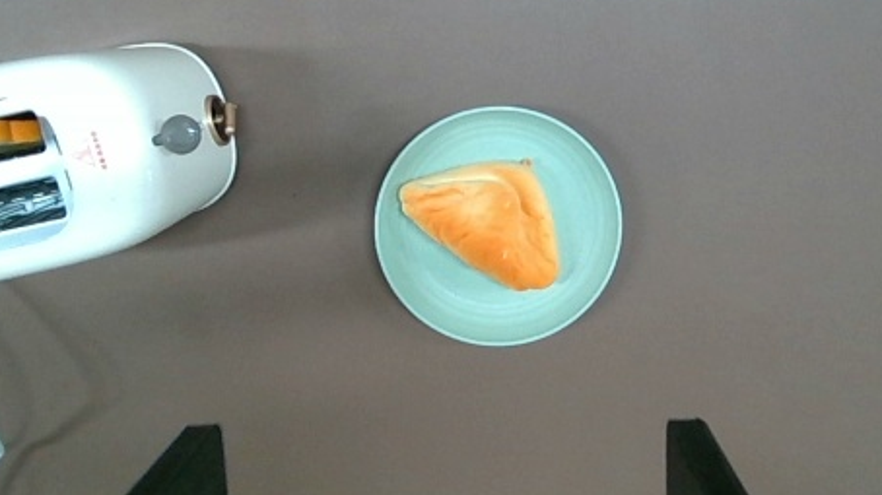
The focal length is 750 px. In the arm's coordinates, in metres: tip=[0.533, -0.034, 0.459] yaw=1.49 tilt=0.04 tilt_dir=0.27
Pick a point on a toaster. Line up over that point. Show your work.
Toaster: at (131, 152)
Going straight down, the gripper lands at: (482, 130)
Offset right in the image ≈ -0.210 m
Offset up in the image ≈ 0.012 m, ignoring height (the point only appears below the landing spot because of the viewpoint)
Image right, in the arm's axes = (cos(yaw), sin(yaw)) = (cos(1.49), sin(1.49)) = (0.081, 0.997)
Image up, in the arm's axes = (-sin(yaw), cos(yaw)) = (-0.997, 0.081)
Move = offset right × image right + offset up × image up = -0.210 × (0.081, 0.997) + 0.012 × (-0.997, 0.081) = (-0.029, -0.208) m
Target = tip + move = (0.533, -0.034) + (-0.029, -0.208) = (0.504, -0.242) m
Length of the move = √((-0.029)² + (-0.208)²) = 0.210 m
Lined up to begin with (within 0.02 m)? 0.210 ≥ 0.02, so no
